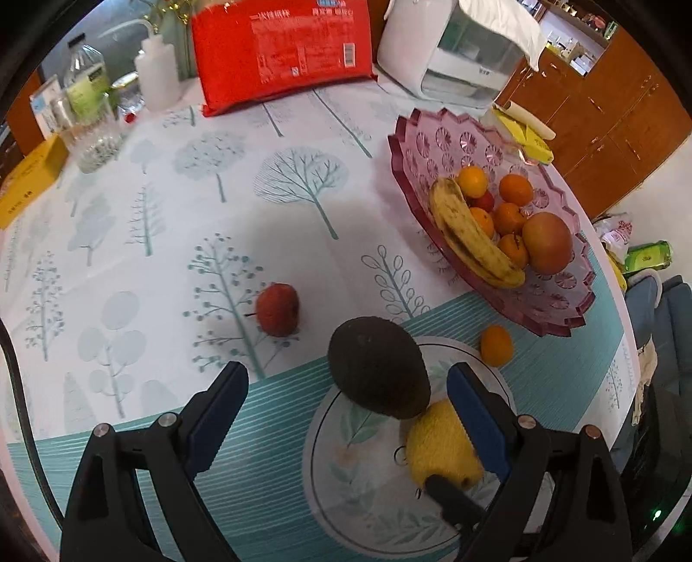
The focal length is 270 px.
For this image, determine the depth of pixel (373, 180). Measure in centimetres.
26.4
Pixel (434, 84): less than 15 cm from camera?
Nope.
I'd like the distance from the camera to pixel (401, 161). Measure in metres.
0.187
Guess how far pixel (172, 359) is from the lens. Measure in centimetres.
16.6
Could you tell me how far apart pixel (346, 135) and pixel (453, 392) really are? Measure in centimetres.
30.2
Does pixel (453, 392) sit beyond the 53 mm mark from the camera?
Yep.
